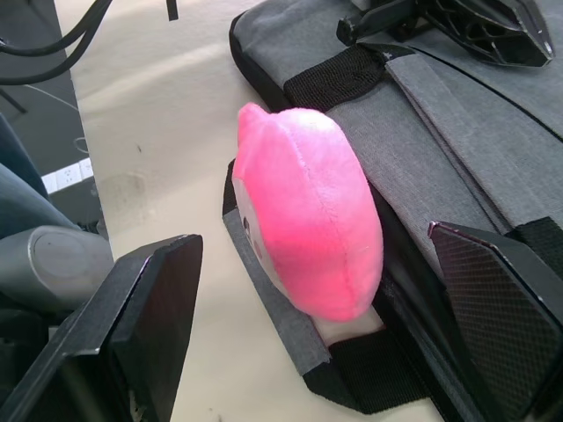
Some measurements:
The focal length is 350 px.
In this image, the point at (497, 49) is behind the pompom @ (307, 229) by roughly 6.1 cm.
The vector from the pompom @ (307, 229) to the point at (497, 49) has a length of 14.3 cm.
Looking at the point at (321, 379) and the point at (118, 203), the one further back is the point at (118, 203).
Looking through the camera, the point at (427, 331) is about 14.4 cm away.
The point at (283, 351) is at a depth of 17.2 cm.
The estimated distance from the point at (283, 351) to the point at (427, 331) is 6.9 cm.
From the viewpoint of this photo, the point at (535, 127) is 15.5 cm away.
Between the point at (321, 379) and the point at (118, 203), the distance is 16.1 cm.
